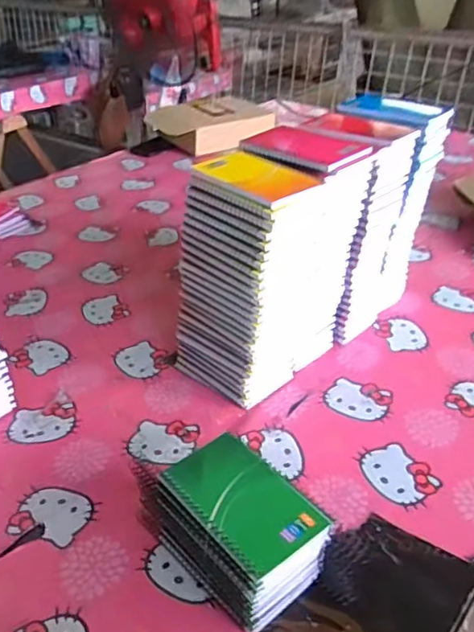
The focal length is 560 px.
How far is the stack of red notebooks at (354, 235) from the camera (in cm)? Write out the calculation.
Endpoints: (281, 124), (373, 322)
Physical size ≈ 29.8 cm
Size in pixels = √((373 − 281)² + (322 − 124)²) = 218 px
Distance from the camera = focal length × physical size ÷ size in pixels = 560 × 29.8 ÷ 218 = 76.6 cm
